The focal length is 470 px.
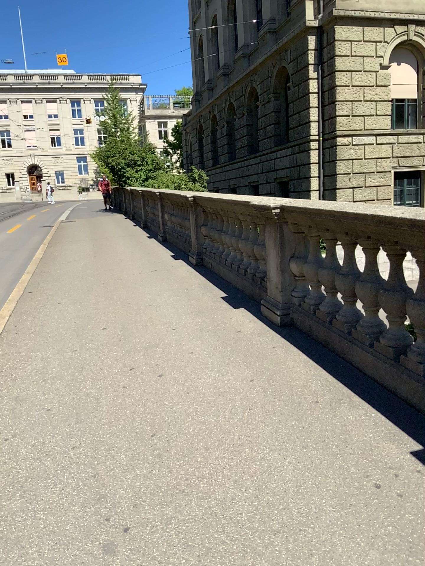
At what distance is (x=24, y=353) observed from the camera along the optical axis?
3996mm

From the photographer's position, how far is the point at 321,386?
292 centimetres

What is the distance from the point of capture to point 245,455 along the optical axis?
2309 millimetres

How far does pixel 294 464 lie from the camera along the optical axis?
220cm

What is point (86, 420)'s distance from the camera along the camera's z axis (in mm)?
2783

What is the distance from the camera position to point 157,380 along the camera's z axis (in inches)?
128

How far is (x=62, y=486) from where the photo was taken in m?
2.19

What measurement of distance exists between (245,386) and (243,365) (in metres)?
0.36

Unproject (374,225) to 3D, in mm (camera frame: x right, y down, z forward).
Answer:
(900, -313, 2645)

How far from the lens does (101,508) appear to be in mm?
2020

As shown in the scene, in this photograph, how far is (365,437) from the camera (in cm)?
236

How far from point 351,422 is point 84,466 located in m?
1.39

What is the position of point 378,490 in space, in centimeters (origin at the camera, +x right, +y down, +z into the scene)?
(69, 88, 198)

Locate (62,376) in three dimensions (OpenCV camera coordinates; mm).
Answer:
(-1112, 695, 3467)

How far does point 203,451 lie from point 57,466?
0.73 m

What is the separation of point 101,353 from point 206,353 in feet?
2.83

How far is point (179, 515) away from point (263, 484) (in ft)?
1.30
